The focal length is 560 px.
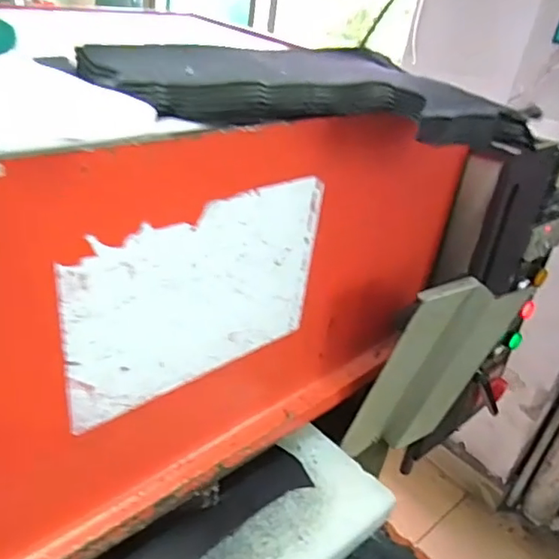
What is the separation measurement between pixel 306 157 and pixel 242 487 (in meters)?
0.350

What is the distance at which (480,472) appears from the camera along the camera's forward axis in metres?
1.921

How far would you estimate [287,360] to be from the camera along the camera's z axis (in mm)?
633

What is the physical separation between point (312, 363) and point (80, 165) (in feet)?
1.285

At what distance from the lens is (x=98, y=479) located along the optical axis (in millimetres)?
500

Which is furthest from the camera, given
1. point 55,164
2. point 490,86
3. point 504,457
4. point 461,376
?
point 504,457

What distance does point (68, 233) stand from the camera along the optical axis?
34.9 cm

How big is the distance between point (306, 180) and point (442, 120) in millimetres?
121

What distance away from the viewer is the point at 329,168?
49.8 centimetres

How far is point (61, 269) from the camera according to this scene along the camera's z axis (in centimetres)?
35.8

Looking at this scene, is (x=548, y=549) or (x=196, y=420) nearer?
(x=196, y=420)

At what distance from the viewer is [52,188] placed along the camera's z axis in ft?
1.071

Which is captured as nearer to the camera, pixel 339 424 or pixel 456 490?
pixel 339 424

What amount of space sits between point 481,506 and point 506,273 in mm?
1419

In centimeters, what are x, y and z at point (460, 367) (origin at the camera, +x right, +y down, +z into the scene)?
(23.4, 11.4, 73.0)

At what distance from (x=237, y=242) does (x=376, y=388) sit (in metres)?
0.302

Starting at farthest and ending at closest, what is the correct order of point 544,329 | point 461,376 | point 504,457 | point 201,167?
point 504,457 > point 544,329 > point 461,376 > point 201,167

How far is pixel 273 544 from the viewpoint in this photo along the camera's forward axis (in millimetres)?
554

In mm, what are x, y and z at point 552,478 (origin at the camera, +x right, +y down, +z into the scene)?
(871, 636, 1798)

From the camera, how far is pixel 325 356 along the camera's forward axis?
2.152 ft

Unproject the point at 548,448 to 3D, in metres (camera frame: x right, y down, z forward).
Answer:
(0.845, 0.531, 1.767)

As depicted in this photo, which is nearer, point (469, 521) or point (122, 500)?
point (122, 500)
